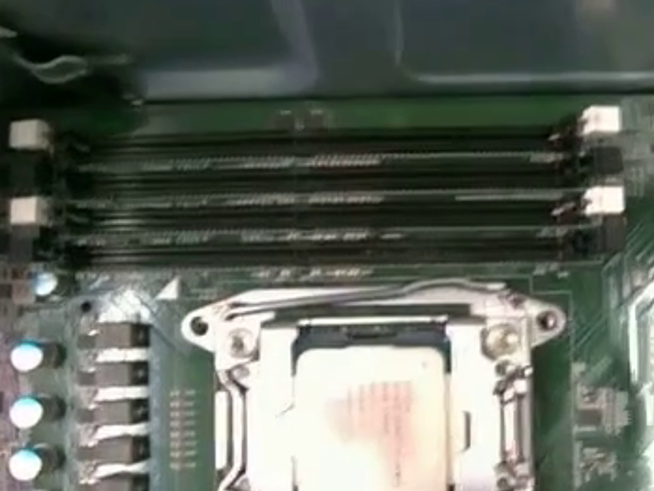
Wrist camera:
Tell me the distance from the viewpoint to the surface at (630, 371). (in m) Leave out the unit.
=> 0.192
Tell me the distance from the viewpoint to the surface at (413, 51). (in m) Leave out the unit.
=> 0.188
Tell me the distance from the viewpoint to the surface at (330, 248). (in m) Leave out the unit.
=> 0.203
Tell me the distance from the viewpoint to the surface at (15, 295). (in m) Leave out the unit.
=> 0.208
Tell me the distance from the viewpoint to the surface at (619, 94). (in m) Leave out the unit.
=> 0.205
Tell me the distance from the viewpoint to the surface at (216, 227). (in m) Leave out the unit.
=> 0.208
